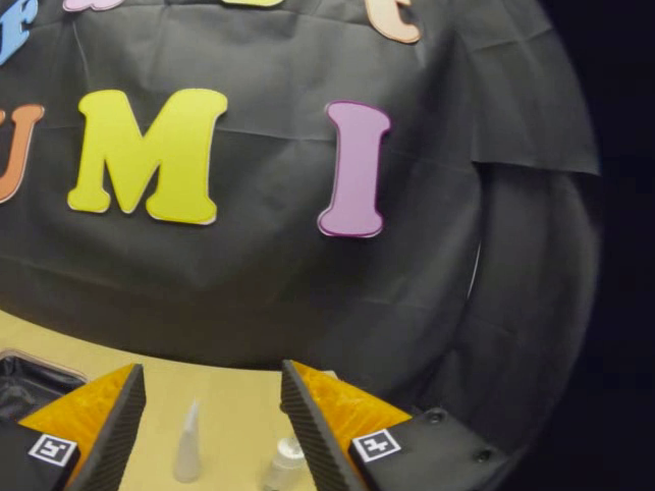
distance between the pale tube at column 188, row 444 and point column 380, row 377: 25 inches.
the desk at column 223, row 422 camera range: 21 inches.
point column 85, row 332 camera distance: 27 inches.
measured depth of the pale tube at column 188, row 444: 13 inches.
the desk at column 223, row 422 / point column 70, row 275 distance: 22 inches.
